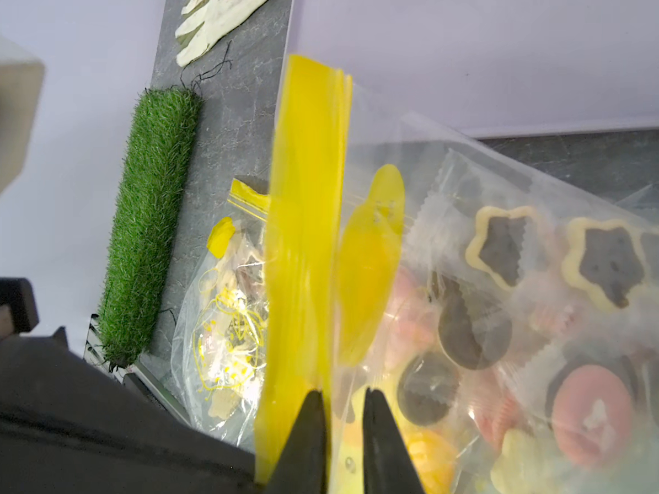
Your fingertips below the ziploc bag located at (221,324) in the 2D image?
Yes.
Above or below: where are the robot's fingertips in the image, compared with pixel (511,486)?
In the image, the robot's fingertips are above pixel (511,486).
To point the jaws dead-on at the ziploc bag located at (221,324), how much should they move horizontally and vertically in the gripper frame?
Shift 10.7 cm to the left and 15.0 cm down.
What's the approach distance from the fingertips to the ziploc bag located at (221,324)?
Around 18.8 cm forward.
